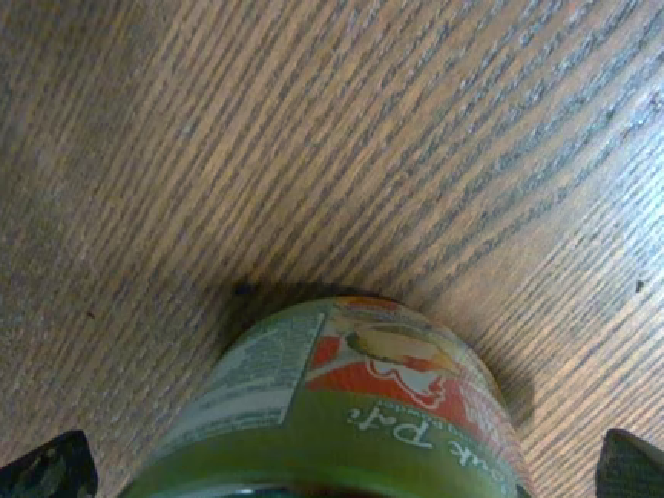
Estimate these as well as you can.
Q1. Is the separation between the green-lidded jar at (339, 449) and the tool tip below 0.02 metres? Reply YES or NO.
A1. NO.

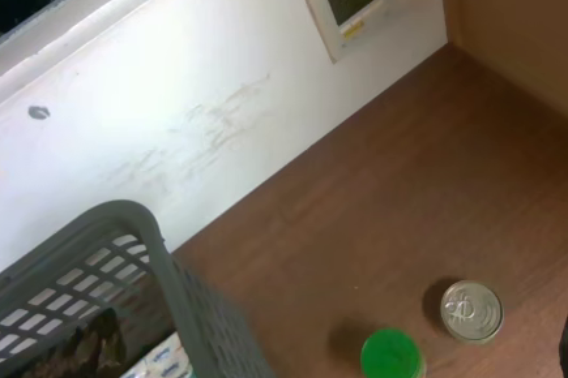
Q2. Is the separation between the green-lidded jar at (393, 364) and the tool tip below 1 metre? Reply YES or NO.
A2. YES.

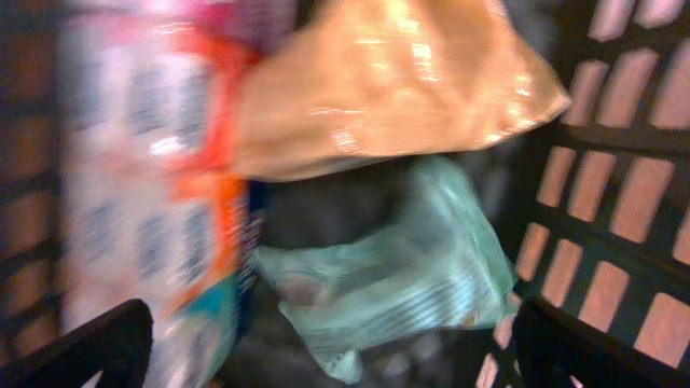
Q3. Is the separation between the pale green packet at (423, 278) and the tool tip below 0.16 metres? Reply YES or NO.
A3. YES.

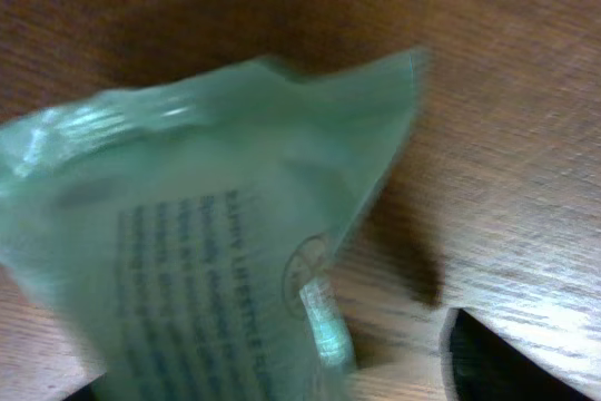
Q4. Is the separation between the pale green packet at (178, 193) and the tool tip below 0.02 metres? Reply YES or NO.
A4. NO.

